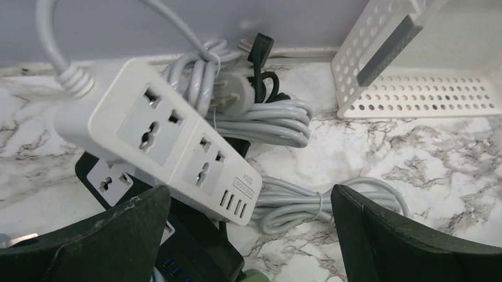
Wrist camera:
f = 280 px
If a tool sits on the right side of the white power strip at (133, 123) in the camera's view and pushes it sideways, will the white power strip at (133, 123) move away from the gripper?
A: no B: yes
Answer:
B
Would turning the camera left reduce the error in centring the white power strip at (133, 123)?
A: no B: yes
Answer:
B
